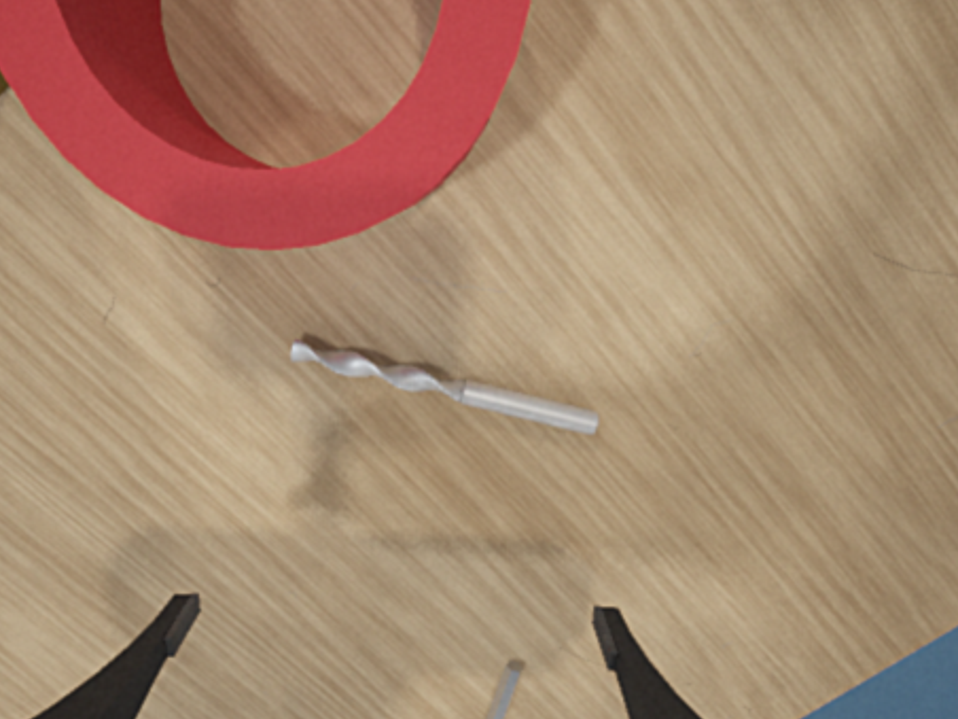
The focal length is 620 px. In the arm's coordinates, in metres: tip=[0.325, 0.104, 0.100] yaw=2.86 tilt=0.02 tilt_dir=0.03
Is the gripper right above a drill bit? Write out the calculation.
Drill bit: pixel (456, 389)
Spot straight below the gripper: (409, 519)
Offset right in the picture: about 0.014 m
Offset up in the picture: about 0.049 m
Picture right, in the arm's axes = (cos(yaw), sin(yaw)) = (cos(2.86), sin(2.86)) = (-0.961, 0.278)
Picture up, in the arm's axes = (-sin(yaw), cos(yaw)) = (-0.278, -0.961)
Move = offset right * picture right + offset up * picture up = 0.014 * (-0.961, 0.278) + 0.049 * (-0.278, -0.961) = (-0.027, -0.043) m
Target = tip + move = (0.325, 0.104) + (-0.027, -0.043) = (0.298, 0.061) m
Distance to move = sqrt((-0.027)^2 + (-0.043)^2) = 0.051 m
Lined up (within 0.02 m)? 0.051 >= 0.02, so no
